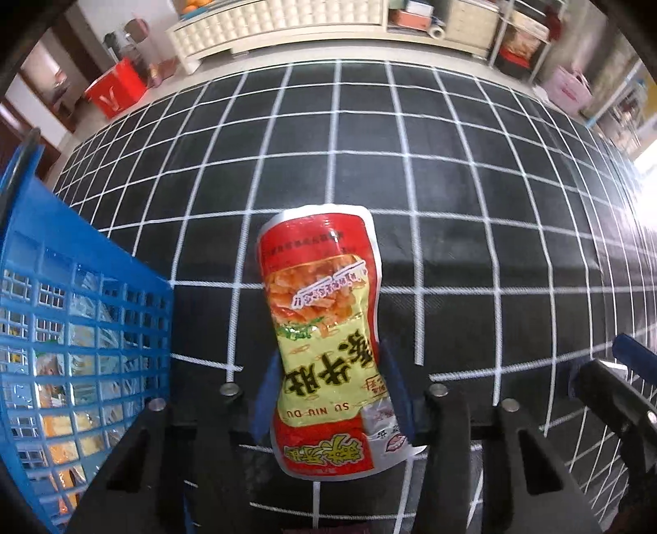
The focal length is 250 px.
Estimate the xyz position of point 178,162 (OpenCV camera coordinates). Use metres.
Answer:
(-0.132, -0.096, 0.170)

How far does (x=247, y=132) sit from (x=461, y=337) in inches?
8.18

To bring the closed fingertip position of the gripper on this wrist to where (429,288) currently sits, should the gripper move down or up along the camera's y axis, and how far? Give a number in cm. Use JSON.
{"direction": "up", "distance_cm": 2.8}

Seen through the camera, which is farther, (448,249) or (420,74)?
(420,74)

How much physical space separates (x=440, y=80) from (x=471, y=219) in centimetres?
16.5

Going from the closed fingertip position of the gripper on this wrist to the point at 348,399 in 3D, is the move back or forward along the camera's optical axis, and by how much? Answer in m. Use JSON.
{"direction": "back", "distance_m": 0.034}

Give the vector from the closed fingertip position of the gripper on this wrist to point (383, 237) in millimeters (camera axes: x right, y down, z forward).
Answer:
(29, -56, 8)

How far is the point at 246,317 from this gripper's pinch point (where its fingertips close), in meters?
0.049

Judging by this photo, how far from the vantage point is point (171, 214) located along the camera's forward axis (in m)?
0.155

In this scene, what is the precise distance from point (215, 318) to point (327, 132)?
14.6 cm

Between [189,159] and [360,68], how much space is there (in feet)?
0.603

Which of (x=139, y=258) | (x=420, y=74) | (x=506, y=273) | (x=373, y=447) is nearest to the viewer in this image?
(x=373, y=447)

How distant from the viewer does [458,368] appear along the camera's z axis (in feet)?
0.382

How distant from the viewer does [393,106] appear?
16.7 centimetres

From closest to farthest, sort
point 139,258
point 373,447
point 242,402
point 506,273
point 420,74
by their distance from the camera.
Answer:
point 242,402 < point 373,447 < point 506,273 < point 139,258 < point 420,74

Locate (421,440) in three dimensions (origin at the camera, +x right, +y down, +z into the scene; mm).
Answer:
(28, 51, 62)

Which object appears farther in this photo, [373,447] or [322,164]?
[322,164]

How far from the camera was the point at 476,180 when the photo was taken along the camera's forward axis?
0.475 feet

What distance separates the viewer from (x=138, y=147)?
18.6 cm

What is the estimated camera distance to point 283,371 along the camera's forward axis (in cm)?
10.2

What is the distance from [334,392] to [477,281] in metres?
0.099

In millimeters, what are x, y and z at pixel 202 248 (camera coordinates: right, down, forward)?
(-83, -17, 145)

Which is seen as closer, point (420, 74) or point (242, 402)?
point (242, 402)

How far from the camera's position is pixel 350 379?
0.324 feet

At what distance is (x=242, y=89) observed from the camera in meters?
0.190

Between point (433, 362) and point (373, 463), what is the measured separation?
6.0 cm

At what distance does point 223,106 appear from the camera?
0.185 metres
